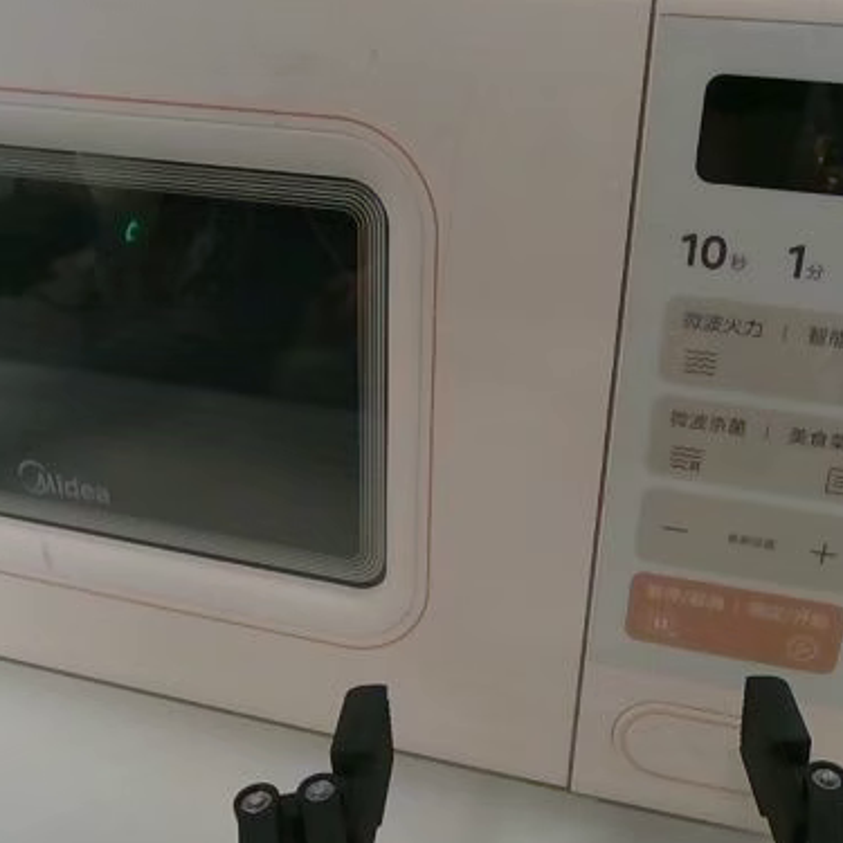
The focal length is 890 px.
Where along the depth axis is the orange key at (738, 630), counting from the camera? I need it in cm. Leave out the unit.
24.7
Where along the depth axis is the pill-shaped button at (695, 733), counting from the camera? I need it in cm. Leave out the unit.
26.2
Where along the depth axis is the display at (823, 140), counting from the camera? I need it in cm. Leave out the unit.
19.7
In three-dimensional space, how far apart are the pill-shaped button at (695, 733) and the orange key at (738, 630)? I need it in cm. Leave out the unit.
3.9
